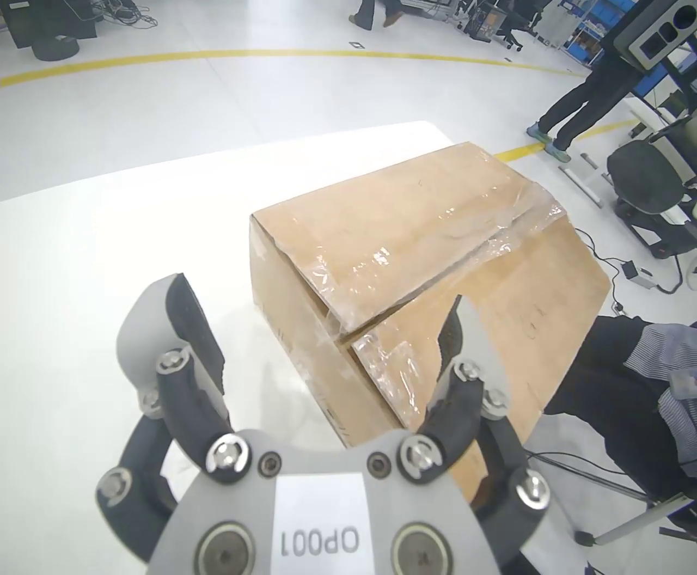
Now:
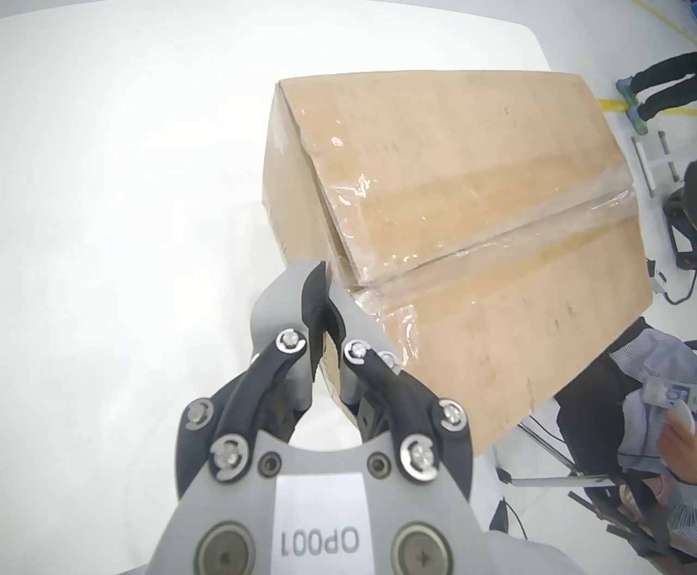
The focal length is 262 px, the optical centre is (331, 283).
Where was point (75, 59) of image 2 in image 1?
[60, 226]
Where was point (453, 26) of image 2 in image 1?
[364, 138]
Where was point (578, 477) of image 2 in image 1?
[657, 507]
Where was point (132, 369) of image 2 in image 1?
hidden
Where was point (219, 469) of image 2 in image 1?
on the gripper
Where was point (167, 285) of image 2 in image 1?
hidden
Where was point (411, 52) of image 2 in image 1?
[336, 165]
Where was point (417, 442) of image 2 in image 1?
on the gripper
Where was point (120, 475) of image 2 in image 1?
out of view
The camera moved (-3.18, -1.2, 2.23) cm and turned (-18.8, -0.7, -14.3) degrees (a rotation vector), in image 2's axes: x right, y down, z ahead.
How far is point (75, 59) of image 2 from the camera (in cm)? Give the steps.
Match in image 1: (60, 226)
Lens distortion: too large to triangulate
Depth by eye: about 24.0 cm
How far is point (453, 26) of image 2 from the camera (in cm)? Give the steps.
Match in image 1: (364, 138)
Lens distortion: too large to triangulate
Depth by eye: about 41.1 cm
